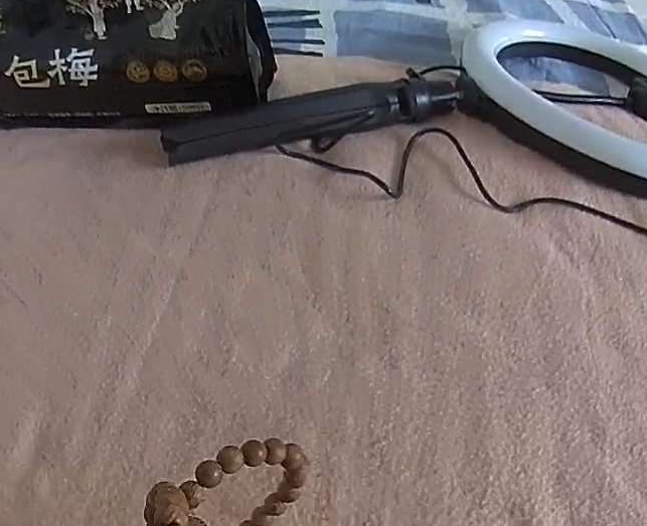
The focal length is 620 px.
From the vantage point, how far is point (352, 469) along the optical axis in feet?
0.83

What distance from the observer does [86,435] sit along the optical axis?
10.17 inches

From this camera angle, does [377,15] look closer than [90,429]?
No

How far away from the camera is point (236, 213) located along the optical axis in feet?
1.21

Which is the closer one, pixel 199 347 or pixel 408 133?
pixel 199 347

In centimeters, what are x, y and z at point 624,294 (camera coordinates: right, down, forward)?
(17.9, 1.0, 33.6)

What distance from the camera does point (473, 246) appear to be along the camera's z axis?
35.3 cm

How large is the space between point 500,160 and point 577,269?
3.95 inches

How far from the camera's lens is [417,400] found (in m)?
0.28

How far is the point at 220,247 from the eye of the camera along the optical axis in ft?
1.14

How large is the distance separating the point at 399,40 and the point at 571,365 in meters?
0.38

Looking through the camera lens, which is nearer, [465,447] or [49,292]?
[465,447]

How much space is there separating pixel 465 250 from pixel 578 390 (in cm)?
10.3

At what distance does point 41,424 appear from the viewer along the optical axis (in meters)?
0.26

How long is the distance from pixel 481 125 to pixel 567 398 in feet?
0.76

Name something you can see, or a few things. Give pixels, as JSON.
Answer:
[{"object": "brown wooden bead necklace", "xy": [257, 483]}]

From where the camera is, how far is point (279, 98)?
1.455ft

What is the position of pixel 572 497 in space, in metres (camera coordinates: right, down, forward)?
(0.116, 0.096, 0.248)
